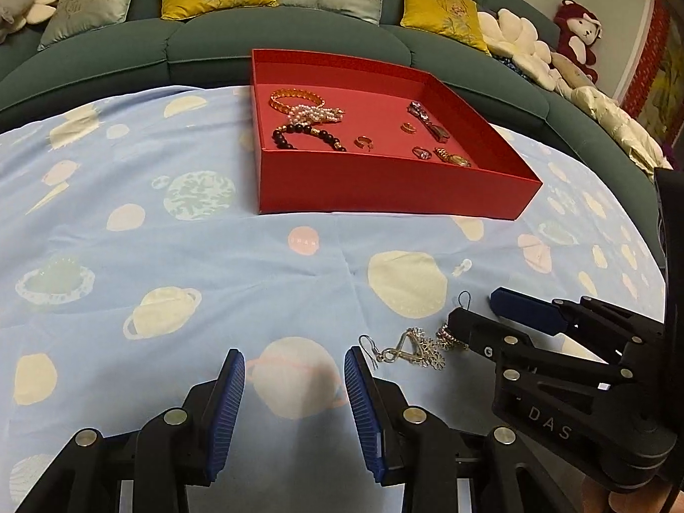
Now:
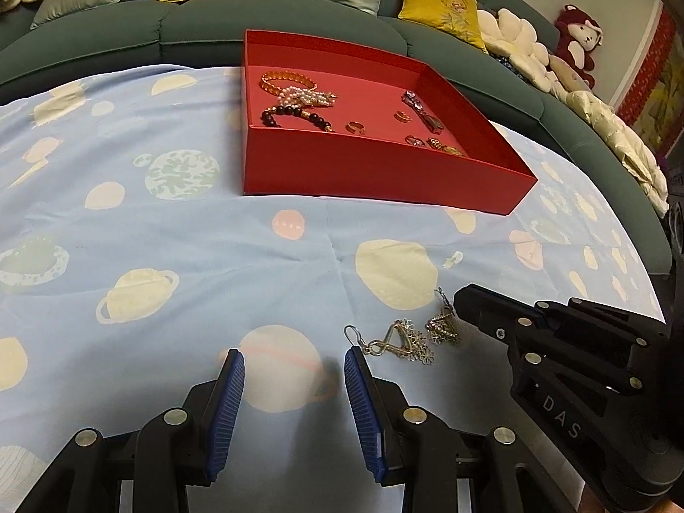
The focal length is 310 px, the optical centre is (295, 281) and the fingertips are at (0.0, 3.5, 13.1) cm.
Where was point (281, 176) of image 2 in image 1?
[295, 195]
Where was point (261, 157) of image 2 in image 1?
[275, 177]
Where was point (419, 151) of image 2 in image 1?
[426, 164]
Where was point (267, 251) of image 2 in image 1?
[283, 267]
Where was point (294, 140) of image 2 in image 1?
[305, 160]
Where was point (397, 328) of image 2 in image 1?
[409, 336]
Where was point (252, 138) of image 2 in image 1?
[266, 160]
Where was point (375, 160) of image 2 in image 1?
[383, 176]
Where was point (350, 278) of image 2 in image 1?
[363, 289]
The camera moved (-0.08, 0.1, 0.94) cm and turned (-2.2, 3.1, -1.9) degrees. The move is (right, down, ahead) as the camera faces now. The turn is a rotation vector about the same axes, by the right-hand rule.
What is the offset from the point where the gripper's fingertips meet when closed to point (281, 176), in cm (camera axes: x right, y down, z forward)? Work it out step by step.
Same point in image 1: (295, 195)
Lens distortion: small
With the camera's turn undone = (295, 195) rotated by (2.2, -3.1, 1.9) degrees = (281, 182)
Shift in y = 182 - 176 = 6 px, too small to triangulate
Depth by eye ~ 17.6 cm
Right of the camera ~ -0.8 cm
Down from the camera ~ -6.2 cm
From the fingertips = (right, down, depth) - fingertips = (-0.8, -6.2, 17.6) - (0.0, 3.5, 13.1) = (-0.8, -9.7, 4.5) cm
Would closing now pinch that exact spot? no
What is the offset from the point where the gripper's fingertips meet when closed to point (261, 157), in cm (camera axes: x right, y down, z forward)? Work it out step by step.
Same point in image 1: (275, 177)
Lens distortion: small
With the camera's turn undone = (275, 177) rotated by (2.2, -3.1, 1.9) degrees = (261, 162)
Shift in y = 162 - 157 = 5 px, too small to triangulate
Depth by eye ~ 16.2 cm
Right of the camera ~ -1.9 cm
Down from the camera ~ -6.9 cm
From the fingertips = (right, down, depth) - fingertips = (-1.9, -6.9, 16.2) - (0.0, 3.5, 13.1) = (-1.9, -10.4, 3.1) cm
Would closing now pinch that exact spot? no
